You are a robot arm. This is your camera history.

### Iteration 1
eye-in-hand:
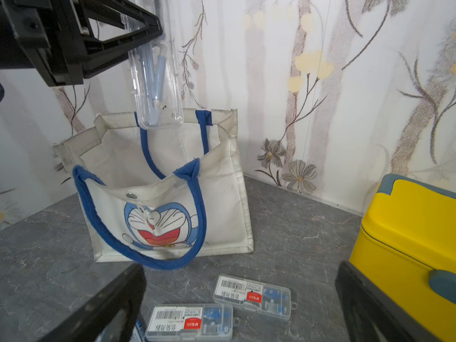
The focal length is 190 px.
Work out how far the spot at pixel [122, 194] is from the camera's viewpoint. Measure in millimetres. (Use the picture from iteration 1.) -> 241 mm.

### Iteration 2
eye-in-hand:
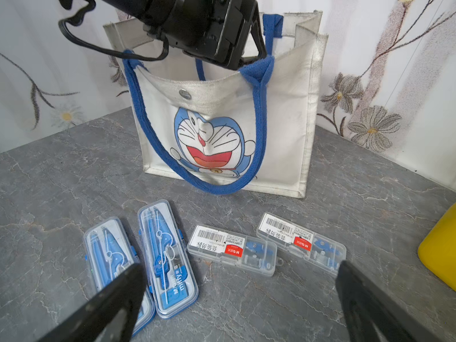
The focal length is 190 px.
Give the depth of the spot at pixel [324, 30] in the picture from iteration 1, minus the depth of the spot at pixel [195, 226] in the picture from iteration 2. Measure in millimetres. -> 86 mm.
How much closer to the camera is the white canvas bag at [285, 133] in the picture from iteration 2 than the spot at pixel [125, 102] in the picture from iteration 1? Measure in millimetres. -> 456 mm.

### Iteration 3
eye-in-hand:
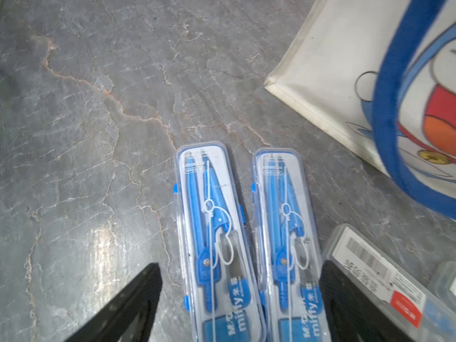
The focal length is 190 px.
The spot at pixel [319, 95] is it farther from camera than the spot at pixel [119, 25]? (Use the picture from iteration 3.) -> No.
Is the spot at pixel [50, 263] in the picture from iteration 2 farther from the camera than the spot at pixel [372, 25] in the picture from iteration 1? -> No.
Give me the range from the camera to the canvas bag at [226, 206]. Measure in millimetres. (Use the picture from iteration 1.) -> 335 mm.
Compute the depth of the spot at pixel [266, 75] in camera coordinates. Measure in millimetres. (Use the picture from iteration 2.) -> 181 mm.
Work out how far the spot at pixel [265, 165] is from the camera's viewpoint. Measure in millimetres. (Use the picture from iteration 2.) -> 302 mm.
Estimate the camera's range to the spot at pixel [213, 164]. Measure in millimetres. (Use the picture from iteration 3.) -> 181 mm.
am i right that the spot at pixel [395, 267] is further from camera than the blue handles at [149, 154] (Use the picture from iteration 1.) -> No.
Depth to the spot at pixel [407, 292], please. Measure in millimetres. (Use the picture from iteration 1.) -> 245 mm.
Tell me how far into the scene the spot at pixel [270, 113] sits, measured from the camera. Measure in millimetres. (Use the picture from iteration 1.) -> 527 mm.
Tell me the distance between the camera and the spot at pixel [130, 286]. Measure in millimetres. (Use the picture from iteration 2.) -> 90 mm.
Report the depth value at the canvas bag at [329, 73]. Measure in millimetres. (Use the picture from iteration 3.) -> 172 mm.
